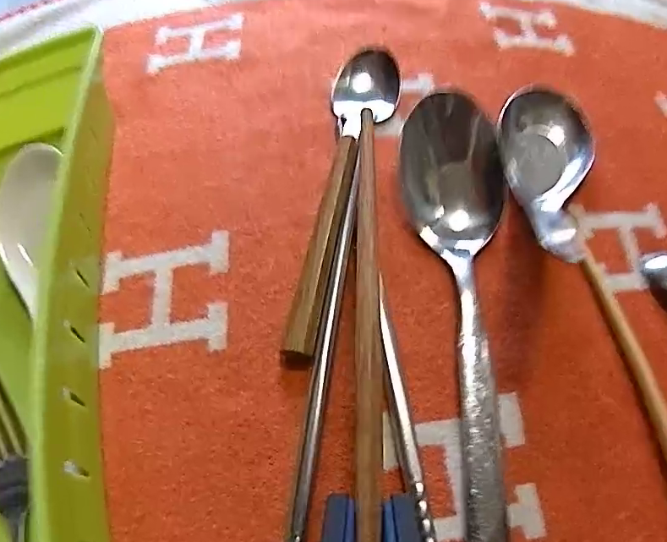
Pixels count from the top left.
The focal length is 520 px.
I'd like the distance from the camera to the green tray at (83, 282). A rough figure will do. Don't use digits.
Answer: one hundred fifty-four millimetres
Is the separation between the spot at (126, 295) and the camera under 300 millimetres?
Answer: yes
Which one is deeper in the image, the spot at (270, 346) or the orange blanket at (210, 164)?
Answer: the orange blanket at (210, 164)
Compared with the spot at (171, 156), is the spot at (494, 46) closer to the camera?
Answer: no
Camera-to-spot at (361, 423) range? A rough figure will do. Don't use digits.
Answer: one hundred forty-one millimetres
